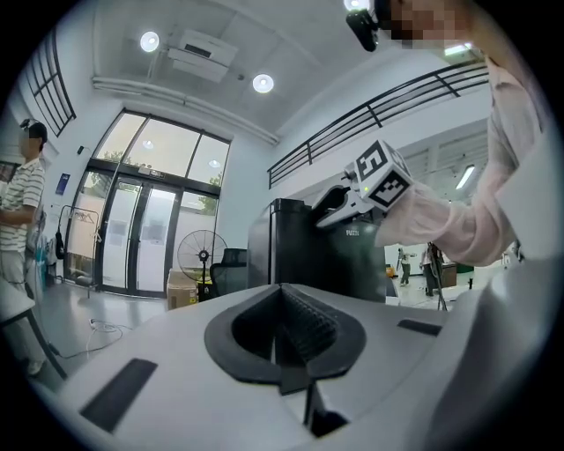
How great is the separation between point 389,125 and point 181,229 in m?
4.55

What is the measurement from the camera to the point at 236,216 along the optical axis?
3416 millimetres

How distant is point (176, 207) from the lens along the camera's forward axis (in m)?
2.70

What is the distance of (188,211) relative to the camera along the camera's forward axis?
2865mm

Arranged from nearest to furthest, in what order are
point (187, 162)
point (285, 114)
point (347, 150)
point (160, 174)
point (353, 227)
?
1. point (353, 227)
2. point (347, 150)
3. point (160, 174)
4. point (187, 162)
5. point (285, 114)

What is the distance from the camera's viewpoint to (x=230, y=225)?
327.7 centimetres

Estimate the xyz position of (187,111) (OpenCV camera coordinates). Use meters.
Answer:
(-2.687, -3.143, 2.701)

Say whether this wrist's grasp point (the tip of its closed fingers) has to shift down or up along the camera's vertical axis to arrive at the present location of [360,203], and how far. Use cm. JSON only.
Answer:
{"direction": "up", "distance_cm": 8.0}

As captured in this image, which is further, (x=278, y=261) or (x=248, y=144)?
(x=248, y=144)

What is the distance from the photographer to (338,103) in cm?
249.6

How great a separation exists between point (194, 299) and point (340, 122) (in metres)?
4.58

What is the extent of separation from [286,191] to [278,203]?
9.860 feet

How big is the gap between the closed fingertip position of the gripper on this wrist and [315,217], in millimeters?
221

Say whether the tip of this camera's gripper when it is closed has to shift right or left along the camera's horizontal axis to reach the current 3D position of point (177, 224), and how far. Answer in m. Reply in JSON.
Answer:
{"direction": "left", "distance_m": 2.418}

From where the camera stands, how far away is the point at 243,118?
11.411 feet

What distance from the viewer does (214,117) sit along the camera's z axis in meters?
3.23

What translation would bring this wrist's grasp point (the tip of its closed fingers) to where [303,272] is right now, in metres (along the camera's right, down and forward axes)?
(0.041, 0.058, 0.157)

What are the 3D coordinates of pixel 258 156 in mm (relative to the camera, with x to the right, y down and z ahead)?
(-734, -2144, 4175)

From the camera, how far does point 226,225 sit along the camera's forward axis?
3215 mm

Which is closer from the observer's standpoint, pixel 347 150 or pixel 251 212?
pixel 347 150

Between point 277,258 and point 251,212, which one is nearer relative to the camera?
point 277,258

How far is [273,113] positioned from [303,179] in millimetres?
3173

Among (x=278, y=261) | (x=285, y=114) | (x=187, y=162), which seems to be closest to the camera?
(x=278, y=261)

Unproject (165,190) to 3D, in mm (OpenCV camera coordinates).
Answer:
(-2762, -708, 2561)

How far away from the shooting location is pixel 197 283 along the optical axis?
2298 mm

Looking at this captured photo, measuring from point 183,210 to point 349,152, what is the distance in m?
3.75

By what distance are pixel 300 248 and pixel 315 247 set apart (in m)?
0.04
